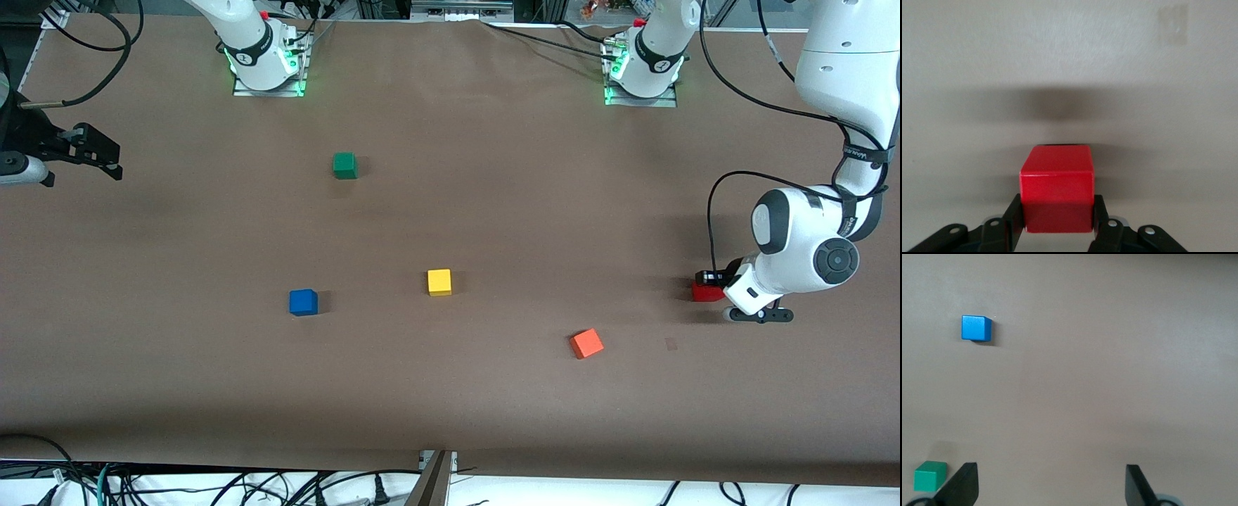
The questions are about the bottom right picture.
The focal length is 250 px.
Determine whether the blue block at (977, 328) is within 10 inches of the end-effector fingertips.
No
